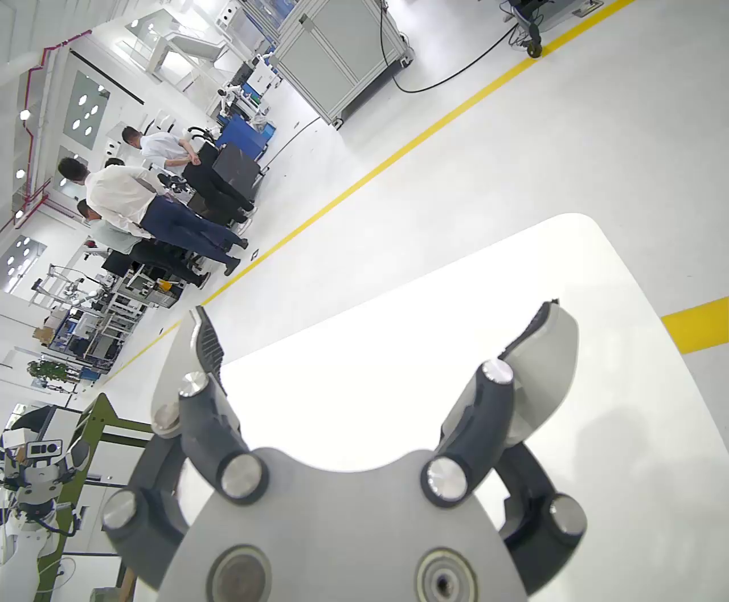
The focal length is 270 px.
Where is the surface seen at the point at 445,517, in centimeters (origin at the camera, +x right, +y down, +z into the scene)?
(1.7, 4.5, 5.1)

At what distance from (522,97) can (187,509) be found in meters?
1.973

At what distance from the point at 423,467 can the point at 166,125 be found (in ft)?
12.023

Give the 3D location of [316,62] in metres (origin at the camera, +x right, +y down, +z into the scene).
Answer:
(-0.384, -1.972, 2.267)

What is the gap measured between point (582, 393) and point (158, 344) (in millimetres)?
4312

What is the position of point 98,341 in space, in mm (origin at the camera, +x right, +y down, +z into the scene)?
(-4194, 835, 4092)

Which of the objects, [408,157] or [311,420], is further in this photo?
[408,157]

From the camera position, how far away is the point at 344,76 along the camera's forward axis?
2391 mm

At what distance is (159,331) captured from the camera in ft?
11.940

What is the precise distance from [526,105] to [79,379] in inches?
252.05

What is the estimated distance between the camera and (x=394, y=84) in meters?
2.456

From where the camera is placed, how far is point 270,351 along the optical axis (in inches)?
23.22

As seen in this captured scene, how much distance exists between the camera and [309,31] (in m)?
2.085

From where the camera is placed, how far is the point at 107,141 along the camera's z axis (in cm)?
517.0

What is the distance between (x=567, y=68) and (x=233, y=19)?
704.2cm

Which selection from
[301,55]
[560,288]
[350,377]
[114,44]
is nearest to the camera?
[560,288]

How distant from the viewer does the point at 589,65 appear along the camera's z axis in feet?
3.529

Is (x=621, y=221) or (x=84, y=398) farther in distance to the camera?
(x=84, y=398)

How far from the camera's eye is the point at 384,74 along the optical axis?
270.7 centimetres

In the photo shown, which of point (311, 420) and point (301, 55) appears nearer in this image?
point (311, 420)

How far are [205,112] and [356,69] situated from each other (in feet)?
16.030

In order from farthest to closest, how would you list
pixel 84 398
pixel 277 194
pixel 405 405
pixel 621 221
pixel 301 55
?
1. pixel 84 398
2. pixel 277 194
3. pixel 301 55
4. pixel 621 221
5. pixel 405 405

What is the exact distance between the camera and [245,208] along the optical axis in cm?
330.2
